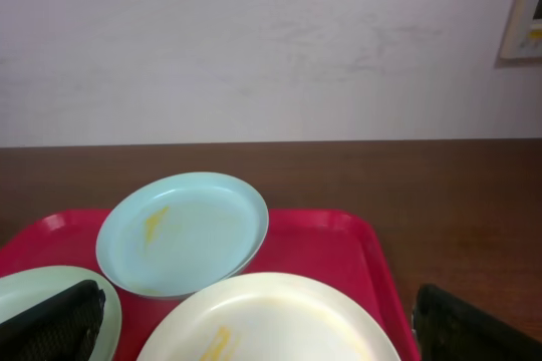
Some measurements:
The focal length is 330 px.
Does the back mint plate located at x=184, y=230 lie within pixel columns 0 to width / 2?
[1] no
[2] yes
2
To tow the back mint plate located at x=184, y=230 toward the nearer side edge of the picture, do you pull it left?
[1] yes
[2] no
1
